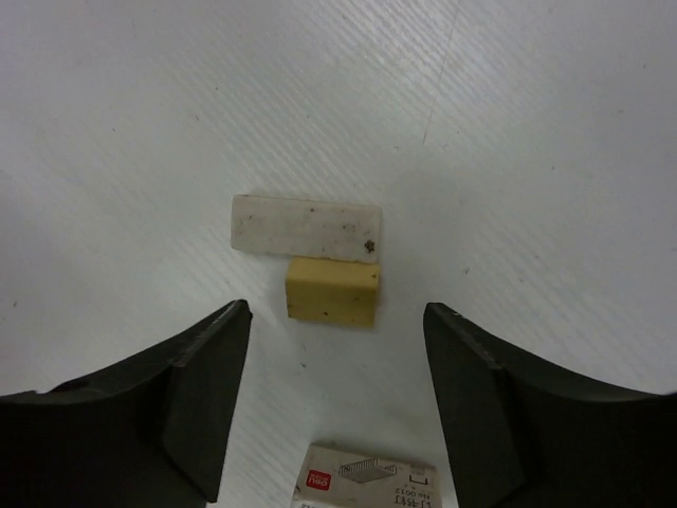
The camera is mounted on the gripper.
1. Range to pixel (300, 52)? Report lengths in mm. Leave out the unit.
150
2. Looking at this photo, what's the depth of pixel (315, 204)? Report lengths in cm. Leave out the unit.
14.9
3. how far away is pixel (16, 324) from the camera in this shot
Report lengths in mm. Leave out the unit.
183
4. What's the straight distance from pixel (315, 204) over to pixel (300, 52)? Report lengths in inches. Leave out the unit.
2.2
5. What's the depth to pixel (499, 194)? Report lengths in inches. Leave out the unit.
5.8
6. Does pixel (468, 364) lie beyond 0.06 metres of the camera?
Yes
